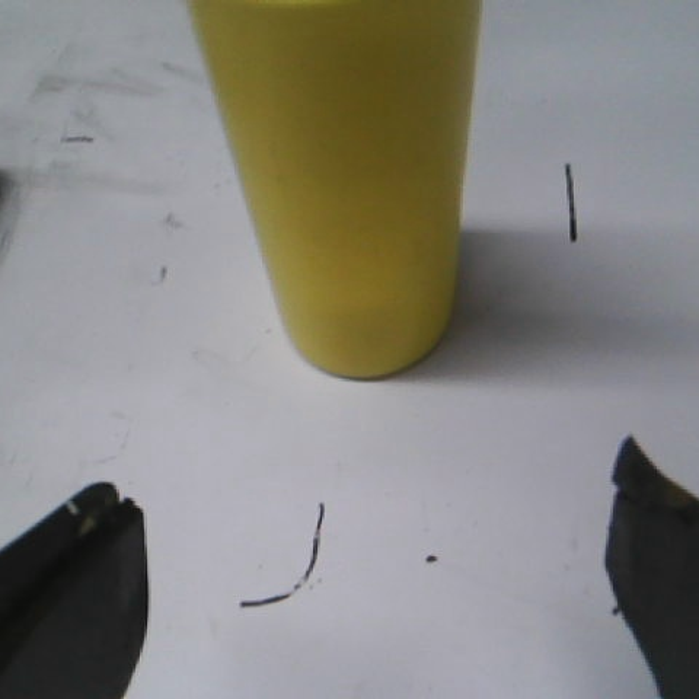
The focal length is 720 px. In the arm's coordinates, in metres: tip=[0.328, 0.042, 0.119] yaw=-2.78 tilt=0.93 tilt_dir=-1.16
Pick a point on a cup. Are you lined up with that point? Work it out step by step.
Cup: pixel (342, 95)
Spot straight below the gripper: (402, 641)
Error right in the image: about -0.002 m
Error up in the image: about 0.079 m
Image right, in the arm's axes = (cos(yaw), sin(yaw)) = (cos(-2.78), sin(-2.78)) = (-0.935, -0.354)
Image up, in the arm's axes = (-sin(yaw), cos(yaw)) = (0.354, -0.935)
Move = error right * image right + error up * image up = -0.002 * (-0.935, -0.354) + 0.079 * (0.354, -0.935) = (0.030, -0.073) m
Goal = tip + move = (0.328, 0.042) + (0.030, -0.073) = (0.358, -0.031) m
Distance to move = sqrt(0.030^2 + (-0.073)^2) = 0.079 m
Lined up (within 0.02 m)? 0.079 >= 0.02, so no
